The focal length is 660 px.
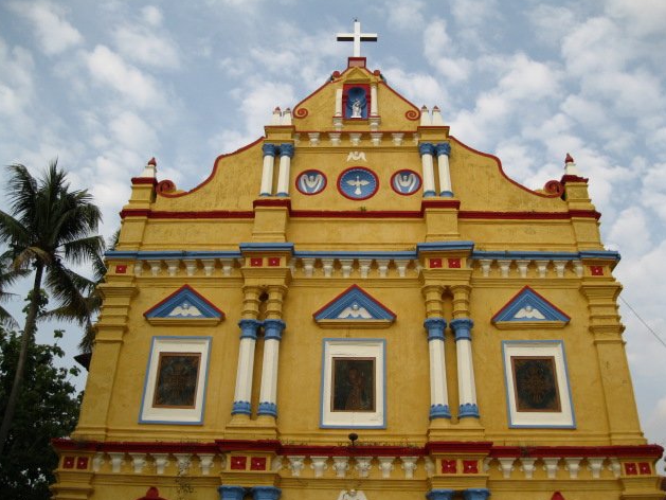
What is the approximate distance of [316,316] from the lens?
1352 cm

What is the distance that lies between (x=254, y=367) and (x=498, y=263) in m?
5.56

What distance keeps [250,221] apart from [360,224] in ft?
8.19

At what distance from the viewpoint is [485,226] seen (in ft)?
48.1

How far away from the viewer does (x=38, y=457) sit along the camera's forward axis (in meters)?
17.3

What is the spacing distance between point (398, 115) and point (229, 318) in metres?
6.79

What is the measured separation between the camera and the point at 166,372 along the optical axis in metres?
13.2

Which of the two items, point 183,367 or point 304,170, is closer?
point 183,367

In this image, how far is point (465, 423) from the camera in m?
12.1

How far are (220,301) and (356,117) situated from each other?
6.04 meters

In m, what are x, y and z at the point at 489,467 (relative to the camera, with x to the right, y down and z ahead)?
(2.83, 3.93, 11.89)

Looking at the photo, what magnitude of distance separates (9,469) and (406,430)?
35.7ft

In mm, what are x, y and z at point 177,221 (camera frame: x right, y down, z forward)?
(-3541, -639, 14967)

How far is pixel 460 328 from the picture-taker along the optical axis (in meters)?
13.0

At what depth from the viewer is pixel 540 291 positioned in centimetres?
1378

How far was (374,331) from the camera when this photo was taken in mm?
13451

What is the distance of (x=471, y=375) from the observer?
12.6 metres

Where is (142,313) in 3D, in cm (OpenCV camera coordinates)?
(-400, 132, 1381)

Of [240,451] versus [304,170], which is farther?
[304,170]

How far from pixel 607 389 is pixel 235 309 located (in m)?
7.49
